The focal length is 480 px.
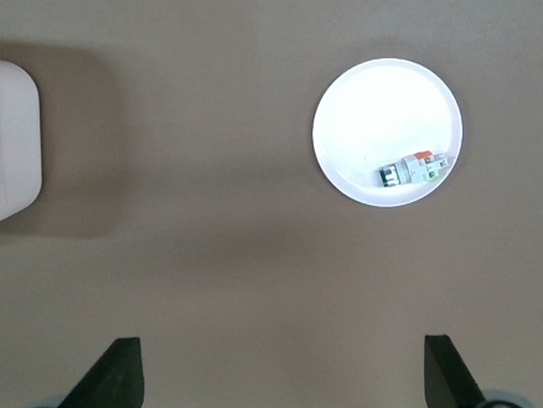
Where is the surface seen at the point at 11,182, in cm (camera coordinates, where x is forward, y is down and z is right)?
(58.4, -2.6, -30.1)

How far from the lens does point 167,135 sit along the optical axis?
63.6 cm

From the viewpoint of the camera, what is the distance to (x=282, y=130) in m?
0.613

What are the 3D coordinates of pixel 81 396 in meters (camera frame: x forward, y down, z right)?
(0.124, 0.046, -0.046)

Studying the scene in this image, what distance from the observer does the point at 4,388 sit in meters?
0.766

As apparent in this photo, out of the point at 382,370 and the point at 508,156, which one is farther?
the point at 382,370

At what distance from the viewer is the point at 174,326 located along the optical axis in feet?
2.301

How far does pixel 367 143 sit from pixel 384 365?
1.023 feet

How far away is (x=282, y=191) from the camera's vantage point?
63.2cm

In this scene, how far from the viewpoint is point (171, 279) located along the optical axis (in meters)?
0.684

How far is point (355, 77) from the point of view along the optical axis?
1.882 feet

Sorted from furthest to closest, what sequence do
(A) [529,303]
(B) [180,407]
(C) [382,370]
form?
(B) [180,407] > (C) [382,370] > (A) [529,303]

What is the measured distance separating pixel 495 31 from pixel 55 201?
0.614 m

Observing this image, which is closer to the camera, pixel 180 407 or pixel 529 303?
pixel 529 303

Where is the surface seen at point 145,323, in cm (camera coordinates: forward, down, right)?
(70.6, 16.6, -17.5)

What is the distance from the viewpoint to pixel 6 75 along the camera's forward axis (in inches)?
22.54

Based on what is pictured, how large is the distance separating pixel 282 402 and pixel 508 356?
323 mm

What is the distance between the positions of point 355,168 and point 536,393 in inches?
16.01

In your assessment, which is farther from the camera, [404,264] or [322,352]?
[322,352]

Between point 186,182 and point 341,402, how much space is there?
0.378m

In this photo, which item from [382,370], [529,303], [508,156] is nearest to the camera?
[508,156]

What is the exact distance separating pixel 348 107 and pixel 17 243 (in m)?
0.496

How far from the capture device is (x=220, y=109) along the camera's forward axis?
0.618m
